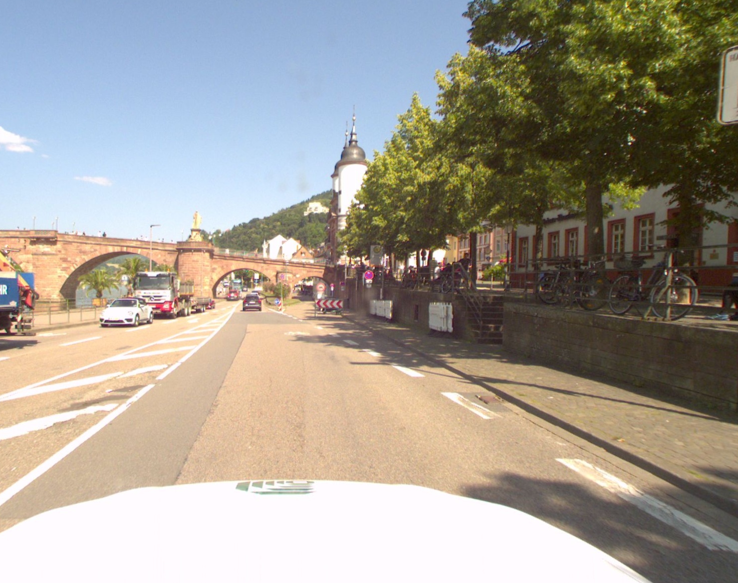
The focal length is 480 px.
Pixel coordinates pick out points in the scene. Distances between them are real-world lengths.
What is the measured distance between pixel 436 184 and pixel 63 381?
13847 mm

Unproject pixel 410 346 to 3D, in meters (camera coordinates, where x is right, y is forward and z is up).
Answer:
(0.97, 13.62, -1.49)

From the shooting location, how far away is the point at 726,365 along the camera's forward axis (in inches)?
263

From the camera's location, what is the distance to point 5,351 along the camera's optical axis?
11542 mm

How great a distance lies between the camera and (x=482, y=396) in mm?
7472

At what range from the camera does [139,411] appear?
5747 millimetres

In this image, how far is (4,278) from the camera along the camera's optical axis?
38.0 ft

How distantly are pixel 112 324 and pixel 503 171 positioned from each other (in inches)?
738

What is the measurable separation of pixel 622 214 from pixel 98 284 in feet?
158

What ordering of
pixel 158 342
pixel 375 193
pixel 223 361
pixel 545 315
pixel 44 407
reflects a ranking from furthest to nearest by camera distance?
pixel 375 193 > pixel 158 342 > pixel 545 315 > pixel 223 361 > pixel 44 407

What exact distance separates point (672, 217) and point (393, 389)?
43.9 ft

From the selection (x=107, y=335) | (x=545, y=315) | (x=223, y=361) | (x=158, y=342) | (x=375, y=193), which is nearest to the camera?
(x=223, y=361)

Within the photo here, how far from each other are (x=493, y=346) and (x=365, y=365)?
4291 mm

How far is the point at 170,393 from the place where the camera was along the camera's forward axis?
6895 mm

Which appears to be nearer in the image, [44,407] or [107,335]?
[44,407]

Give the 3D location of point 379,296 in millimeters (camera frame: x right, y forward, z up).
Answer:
(351, 31650, -347)

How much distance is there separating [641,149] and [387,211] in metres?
16.3

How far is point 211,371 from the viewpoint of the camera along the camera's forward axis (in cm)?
892

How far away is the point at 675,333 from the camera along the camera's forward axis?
7475 millimetres

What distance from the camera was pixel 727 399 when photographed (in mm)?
6638

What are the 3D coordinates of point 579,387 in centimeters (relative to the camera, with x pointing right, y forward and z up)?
(283, 758, -134)

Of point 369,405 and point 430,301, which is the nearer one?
point 369,405

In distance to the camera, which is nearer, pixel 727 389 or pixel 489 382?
pixel 727 389
